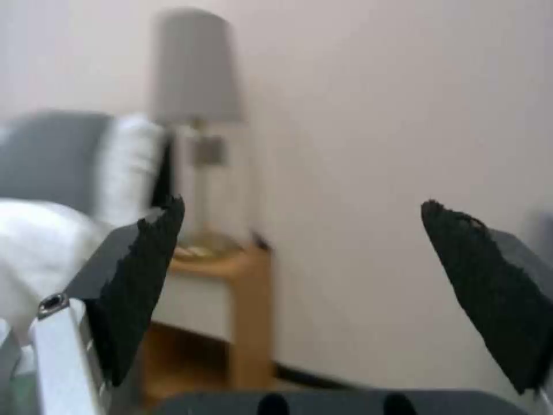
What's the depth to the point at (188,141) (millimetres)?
about 1256 mm
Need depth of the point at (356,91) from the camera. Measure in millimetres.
about 967 mm
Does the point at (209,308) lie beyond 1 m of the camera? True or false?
false
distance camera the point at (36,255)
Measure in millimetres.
about 687 mm
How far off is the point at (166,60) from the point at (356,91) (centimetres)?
about 62.8 cm
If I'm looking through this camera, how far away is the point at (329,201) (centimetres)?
about 103.6 cm
